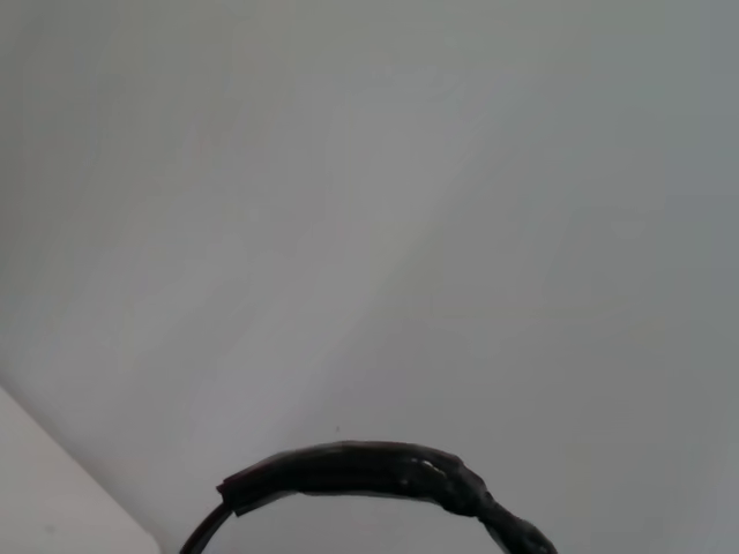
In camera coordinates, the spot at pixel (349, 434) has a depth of 46.7 cm.
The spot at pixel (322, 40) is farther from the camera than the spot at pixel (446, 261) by 9.7 cm.
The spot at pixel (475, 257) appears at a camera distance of 45.4 cm.
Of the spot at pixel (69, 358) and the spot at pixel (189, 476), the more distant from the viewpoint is the spot at pixel (69, 358).
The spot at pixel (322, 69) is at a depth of 55.5 cm.
